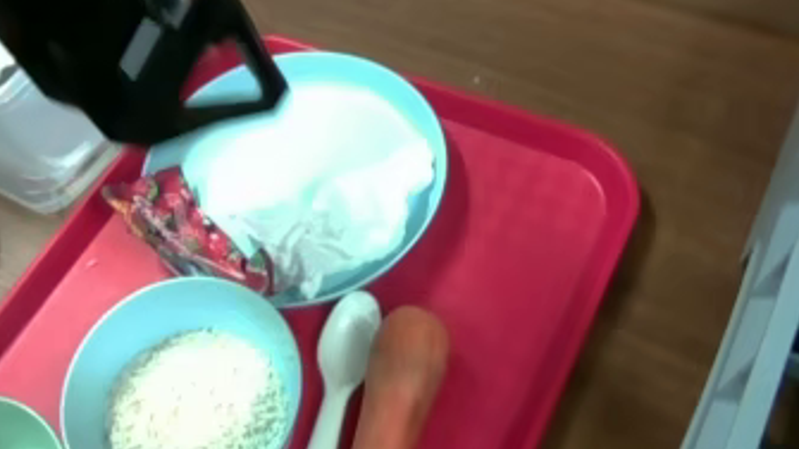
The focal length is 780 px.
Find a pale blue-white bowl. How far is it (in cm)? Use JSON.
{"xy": [177, 306], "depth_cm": 40.4}
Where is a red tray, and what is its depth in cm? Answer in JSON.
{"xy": [511, 261], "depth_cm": 42.4}
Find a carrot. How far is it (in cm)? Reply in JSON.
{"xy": [411, 352], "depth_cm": 36.7}
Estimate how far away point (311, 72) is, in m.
0.502
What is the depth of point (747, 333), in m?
0.311
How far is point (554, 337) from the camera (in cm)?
39.5
